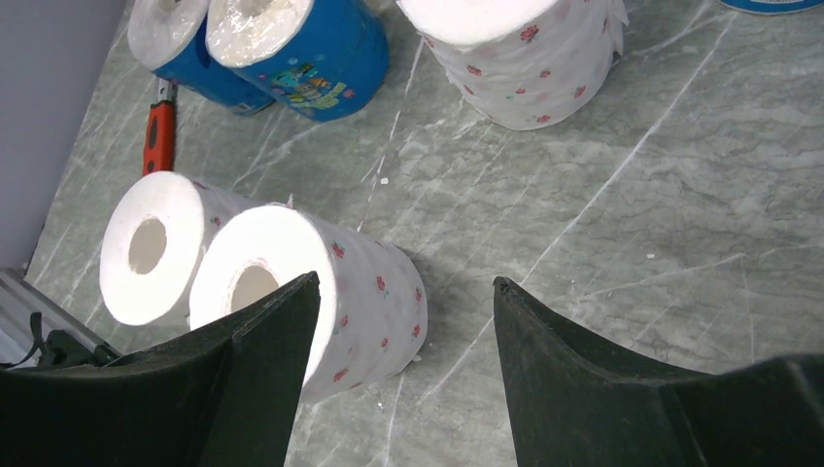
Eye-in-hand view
### what's the side-to-side gap from the fingers to the red-dotted white roll @ x=522, y=51
right 5.8 centimeters

### How big is the gap between the gripper tips and the blue roll @ x=304, y=48?
22.2 centimeters

### Give me the side offset to the orange tool handle @ x=158, y=148, measured from the fingertips.
left 29.0 centimeters

### Along the approach axis only, how far from the fingertips to the orange tool handle @ x=158, y=148?
29.3 centimeters

